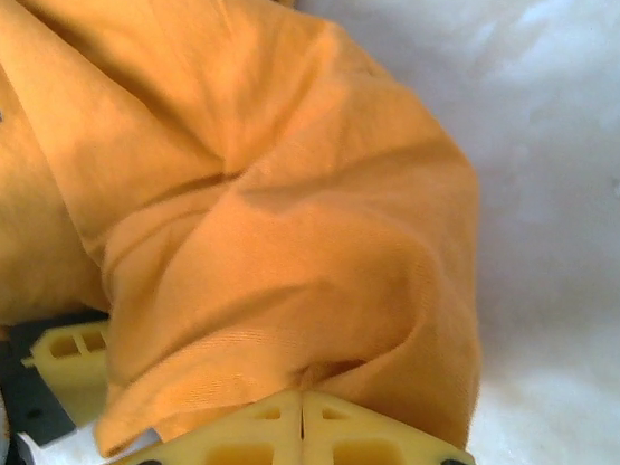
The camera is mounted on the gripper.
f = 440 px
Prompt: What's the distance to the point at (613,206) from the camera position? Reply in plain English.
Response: The camera is 146 mm from the point at (613,206).

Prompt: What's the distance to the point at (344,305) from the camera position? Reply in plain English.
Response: The camera is 95 mm from the point at (344,305).

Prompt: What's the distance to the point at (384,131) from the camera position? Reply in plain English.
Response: The camera is 119 mm from the point at (384,131).

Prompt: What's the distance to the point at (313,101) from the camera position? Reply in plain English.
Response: The camera is 127 mm from the point at (313,101).

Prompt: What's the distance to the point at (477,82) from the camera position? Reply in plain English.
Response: The camera is 169 mm from the point at (477,82).

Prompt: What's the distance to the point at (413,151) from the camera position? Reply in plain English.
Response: The camera is 120 mm from the point at (413,151).

